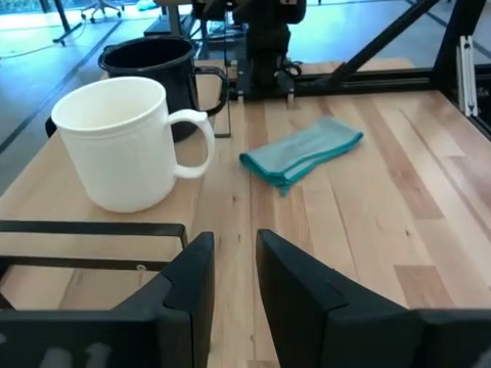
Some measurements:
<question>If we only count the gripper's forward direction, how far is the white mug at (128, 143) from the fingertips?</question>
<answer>Roughly 13.6 centimeters.</answer>
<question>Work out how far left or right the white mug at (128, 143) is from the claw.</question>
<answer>Left 6.4 centimeters.</answer>
